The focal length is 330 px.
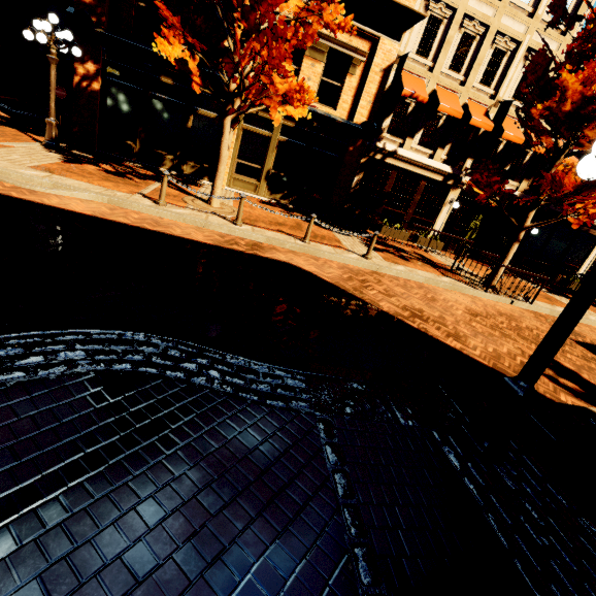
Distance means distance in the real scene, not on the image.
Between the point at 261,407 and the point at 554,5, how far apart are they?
1361 centimetres

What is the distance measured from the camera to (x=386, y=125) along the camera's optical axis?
1419 centimetres

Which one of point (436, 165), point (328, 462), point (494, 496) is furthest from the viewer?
point (436, 165)

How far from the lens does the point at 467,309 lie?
890 cm

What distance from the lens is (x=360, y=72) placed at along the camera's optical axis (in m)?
12.9

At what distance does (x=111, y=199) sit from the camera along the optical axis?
7785mm

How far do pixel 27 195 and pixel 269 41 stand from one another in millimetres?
6048

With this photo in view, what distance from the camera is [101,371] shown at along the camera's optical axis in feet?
10.3

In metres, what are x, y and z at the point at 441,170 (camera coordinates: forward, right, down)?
(15.06, 6.63, -5.88)

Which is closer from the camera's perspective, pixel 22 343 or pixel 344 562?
pixel 344 562

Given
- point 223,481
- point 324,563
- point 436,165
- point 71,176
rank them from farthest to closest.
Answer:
point 436,165 → point 71,176 → point 223,481 → point 324,563

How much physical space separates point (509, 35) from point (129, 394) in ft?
60.7

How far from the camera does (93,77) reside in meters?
11.5

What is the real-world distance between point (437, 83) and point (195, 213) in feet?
39.3

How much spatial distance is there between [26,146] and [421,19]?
14.1 m

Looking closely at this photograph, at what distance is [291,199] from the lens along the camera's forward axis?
14535 mm

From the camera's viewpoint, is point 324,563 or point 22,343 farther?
point 22,343

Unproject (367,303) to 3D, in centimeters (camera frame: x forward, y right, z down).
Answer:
(702, 149, 11)

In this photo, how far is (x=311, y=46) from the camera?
40.0ft

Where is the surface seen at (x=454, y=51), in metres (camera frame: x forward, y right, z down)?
(13.31, 6.41, -10.14)

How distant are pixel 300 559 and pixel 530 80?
522 inches

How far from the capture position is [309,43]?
7818mm

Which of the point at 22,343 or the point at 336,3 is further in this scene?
the point at 336,3
